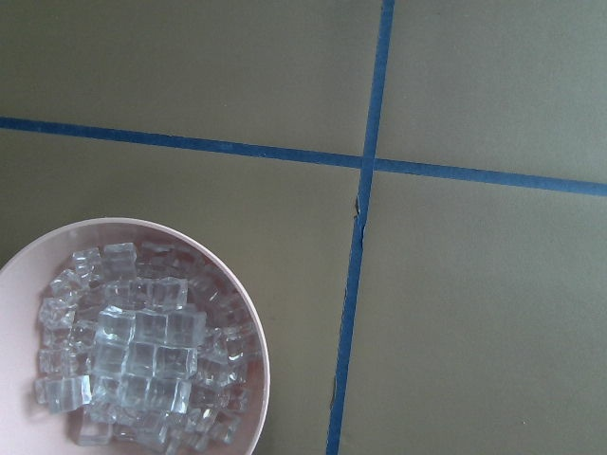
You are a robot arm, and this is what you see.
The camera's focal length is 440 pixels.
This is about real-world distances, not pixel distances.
Q1. Distance, point (19, 427) to point (293, 55)? Tell me briefly.
A1. Close to 0.356 meters.

Q2. Measure the straight-line distance from point (158, 384) to point (69, 48). Tell me briefly.
A2. ~0.300 meters

Q3. Estimate depth: point (158, 384). Tell me briefly.
A3. The camera is 0.318 meters from point (158, 384).

